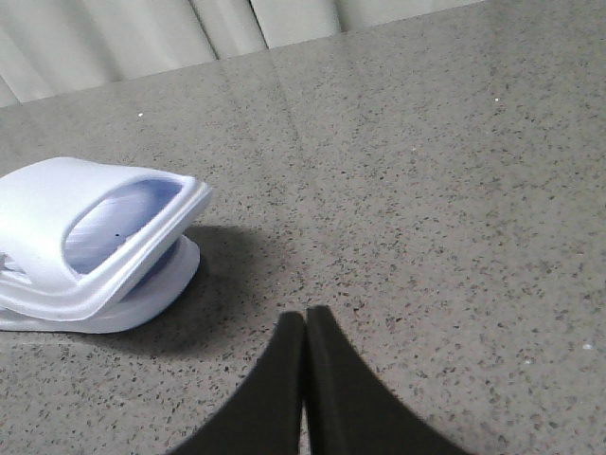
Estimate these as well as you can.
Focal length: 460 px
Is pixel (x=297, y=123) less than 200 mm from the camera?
No.
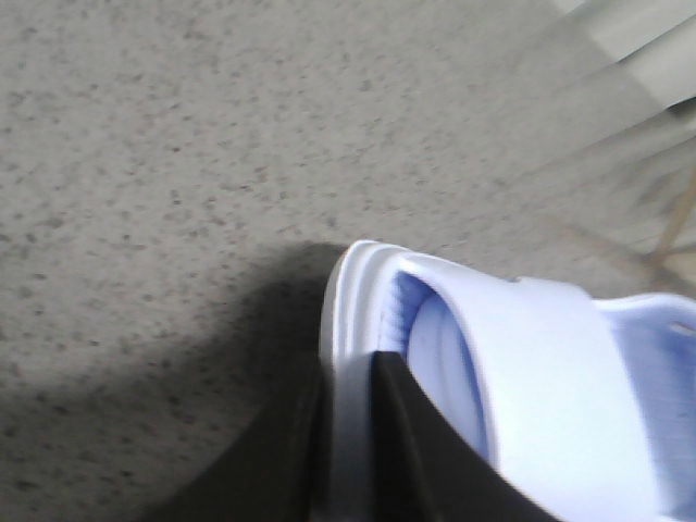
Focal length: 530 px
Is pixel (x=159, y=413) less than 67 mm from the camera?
No.
